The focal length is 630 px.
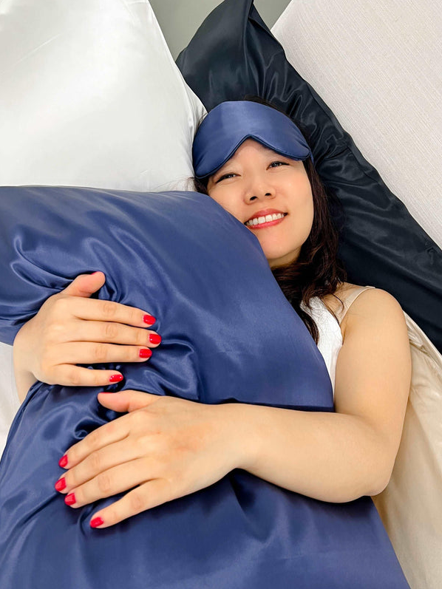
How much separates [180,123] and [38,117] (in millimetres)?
249

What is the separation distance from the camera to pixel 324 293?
113 cm

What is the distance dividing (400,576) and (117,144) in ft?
2.53

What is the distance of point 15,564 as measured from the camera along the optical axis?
622 mm

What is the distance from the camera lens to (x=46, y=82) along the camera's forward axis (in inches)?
40.8

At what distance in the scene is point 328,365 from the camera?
3.36 feet

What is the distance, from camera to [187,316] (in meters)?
0.76

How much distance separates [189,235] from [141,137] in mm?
325

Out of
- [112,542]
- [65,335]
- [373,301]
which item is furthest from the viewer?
[373,301]

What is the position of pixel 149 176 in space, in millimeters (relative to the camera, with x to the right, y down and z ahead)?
(-122, -202, 1081)

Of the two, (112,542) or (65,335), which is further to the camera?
(65,335)

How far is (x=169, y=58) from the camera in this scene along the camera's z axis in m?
1.16

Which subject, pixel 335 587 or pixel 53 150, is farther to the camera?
pixel 53 150

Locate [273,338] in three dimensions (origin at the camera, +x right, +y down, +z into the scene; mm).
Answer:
(66, 57, 795)

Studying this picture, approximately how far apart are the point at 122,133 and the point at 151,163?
0.07 meters

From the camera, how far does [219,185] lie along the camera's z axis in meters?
1.14

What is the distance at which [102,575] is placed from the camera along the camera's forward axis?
577mm

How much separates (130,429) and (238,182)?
1.95 feet

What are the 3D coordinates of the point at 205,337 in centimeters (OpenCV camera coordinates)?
(-2, 5, 75)

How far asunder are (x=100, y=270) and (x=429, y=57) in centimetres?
77

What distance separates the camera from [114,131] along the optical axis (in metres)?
1.06

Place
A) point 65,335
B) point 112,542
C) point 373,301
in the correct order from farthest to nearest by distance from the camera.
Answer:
point 373,301
point 65,335
point 112,542
